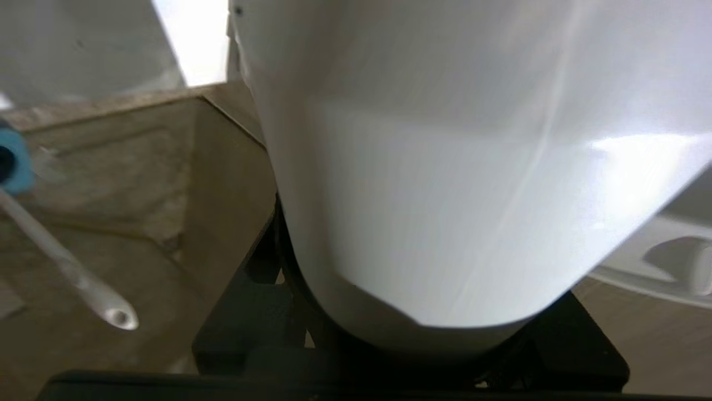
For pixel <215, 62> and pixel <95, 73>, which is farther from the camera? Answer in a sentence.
Pixel <215, 62> is further away.
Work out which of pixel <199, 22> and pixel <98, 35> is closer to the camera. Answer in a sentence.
Pixel <98, 35> is nearer.
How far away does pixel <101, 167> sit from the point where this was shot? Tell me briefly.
Approximately 70.5 centimetres.
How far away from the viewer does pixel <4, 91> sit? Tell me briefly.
20.5 centimetres, roughly.
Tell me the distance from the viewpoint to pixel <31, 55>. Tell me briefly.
Depth: 20.3 centimetres.
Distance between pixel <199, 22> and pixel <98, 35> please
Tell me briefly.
~6.8 centimetres
